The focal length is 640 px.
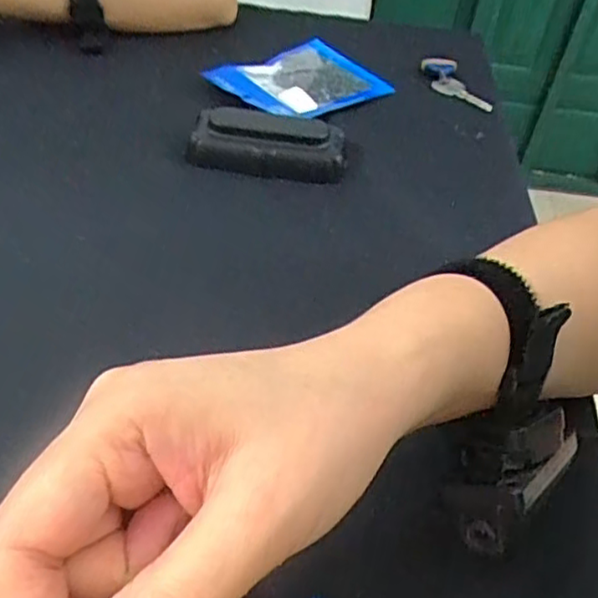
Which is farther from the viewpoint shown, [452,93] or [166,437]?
[452,93]

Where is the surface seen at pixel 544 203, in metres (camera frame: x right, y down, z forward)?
(0.632, -0.245, 1.653)

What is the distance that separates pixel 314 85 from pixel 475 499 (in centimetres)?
39.2

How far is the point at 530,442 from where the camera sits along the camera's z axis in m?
0.239

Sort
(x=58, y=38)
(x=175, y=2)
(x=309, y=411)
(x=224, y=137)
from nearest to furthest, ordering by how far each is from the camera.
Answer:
(x=309, y=411)
(x=224, y=137)
(x=58, y=38)
(x=175, y=2)

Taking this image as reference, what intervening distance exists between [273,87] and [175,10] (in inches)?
6.17

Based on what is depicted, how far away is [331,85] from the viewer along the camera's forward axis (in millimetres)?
543

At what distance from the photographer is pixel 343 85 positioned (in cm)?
54.5

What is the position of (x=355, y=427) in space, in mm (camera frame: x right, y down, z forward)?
(15, 35, 173)

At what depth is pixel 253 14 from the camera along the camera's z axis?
0.674m

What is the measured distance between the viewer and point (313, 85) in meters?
0.534

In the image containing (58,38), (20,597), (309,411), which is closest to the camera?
(20,597)

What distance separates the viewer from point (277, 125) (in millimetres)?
439

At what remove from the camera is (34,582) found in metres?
0.143

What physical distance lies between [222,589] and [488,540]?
5.16 inches

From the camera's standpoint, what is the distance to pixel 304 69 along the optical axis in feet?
1.798

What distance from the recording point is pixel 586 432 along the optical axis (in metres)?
0.309

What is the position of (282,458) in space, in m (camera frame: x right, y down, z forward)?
(-0.004, 0.039, 0.157)

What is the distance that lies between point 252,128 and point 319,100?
0.350ft

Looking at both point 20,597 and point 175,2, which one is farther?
point 175,2
